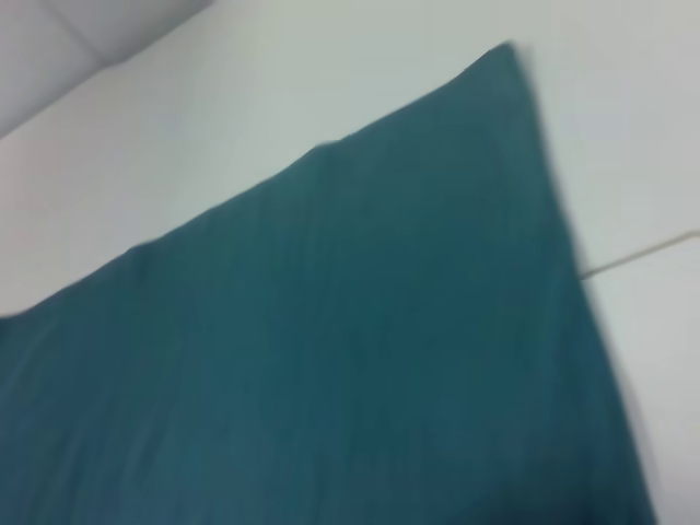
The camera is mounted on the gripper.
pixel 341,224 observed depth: 454mm
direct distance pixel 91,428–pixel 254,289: 153mm
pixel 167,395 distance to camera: 451mm
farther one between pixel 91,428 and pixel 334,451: pixel 91,428
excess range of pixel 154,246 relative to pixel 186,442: 153mm
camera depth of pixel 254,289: 466mm
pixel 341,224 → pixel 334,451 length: 163mm
